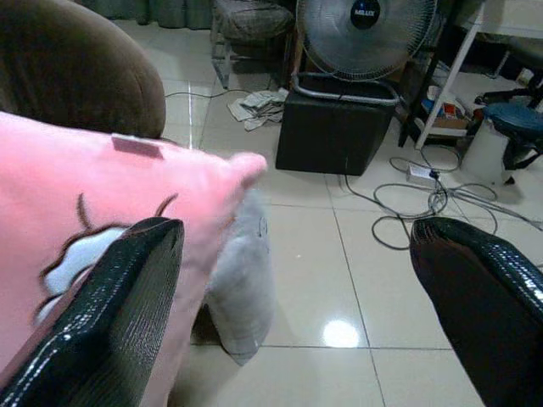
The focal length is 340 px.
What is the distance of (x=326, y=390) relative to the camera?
0.82 m

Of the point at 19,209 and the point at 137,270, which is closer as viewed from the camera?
the point at 137,270

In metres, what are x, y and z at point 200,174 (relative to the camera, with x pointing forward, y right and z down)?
(0.262, -0.052, -0.020)

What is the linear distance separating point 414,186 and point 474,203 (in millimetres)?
248

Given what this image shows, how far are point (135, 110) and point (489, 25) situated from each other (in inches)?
55.46

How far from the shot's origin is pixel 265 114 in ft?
5.64

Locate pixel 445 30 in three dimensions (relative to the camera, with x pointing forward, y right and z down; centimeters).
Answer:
(140.0, 71.8, -69.8)

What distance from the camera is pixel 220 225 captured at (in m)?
0.27

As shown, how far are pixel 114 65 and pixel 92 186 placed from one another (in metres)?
0.63

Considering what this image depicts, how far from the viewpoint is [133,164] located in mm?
239

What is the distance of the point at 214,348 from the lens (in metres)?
0.86

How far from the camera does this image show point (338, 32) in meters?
1.19

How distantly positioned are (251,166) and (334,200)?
3.524 ft

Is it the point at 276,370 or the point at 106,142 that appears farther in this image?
the point at 276,370

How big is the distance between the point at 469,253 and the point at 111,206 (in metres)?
0.20

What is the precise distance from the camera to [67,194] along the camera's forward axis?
209mm

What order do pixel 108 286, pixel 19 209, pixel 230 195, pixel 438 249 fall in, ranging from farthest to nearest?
pixel 230 195 → pixel 19 209 → pixel 438 249 → pixel 108 286

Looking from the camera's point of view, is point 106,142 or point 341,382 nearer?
point 106,142

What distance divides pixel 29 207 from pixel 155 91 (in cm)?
67.3

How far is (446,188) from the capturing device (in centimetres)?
148.3

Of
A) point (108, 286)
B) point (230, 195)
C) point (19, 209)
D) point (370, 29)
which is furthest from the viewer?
point (370, 29)

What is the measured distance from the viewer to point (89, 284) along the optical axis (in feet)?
0.21

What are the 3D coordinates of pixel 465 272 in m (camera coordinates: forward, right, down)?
(0.079, 0.045, 0.017)
